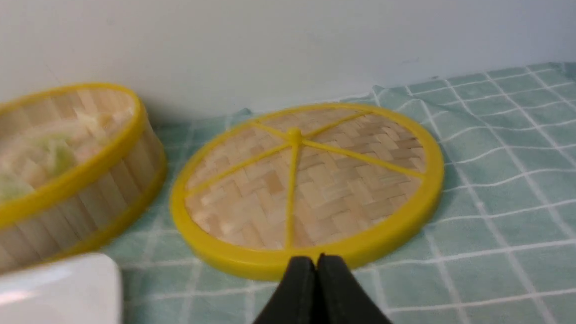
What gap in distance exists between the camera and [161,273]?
0.37 meters

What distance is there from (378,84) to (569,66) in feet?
0.74

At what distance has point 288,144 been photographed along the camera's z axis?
42.3 centimetres

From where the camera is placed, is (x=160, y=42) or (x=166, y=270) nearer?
(x=166, y=270)

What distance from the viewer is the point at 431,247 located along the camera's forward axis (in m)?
0.33

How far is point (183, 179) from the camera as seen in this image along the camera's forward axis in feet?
1.50

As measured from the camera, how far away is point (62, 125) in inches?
23.10

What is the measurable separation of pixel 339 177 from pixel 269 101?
235mm

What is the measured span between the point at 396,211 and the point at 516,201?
0.10 m

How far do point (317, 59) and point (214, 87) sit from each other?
0.441 feet

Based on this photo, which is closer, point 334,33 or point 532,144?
point 532,144

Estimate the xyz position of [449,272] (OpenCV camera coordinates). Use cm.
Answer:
(11.1, 7.6, 30.8)

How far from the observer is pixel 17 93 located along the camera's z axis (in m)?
0.59

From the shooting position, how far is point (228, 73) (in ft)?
1.86

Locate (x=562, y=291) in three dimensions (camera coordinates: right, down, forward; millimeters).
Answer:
(171, 81, 277)

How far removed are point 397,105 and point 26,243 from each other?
389mm

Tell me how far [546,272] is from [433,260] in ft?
0.23

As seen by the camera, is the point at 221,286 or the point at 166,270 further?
the point at 166,270

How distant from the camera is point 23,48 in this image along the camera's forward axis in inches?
21.88

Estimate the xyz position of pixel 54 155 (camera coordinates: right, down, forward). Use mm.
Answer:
(-239, -7, 474)

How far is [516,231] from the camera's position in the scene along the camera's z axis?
1.074 feet

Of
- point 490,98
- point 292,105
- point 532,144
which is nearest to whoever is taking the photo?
point 532,144

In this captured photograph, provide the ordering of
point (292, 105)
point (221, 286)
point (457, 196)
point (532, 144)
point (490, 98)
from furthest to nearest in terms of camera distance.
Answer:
point (292, 105) > point (490, 98) > point (532, 144) > point (457, 196) > point (221, 286)
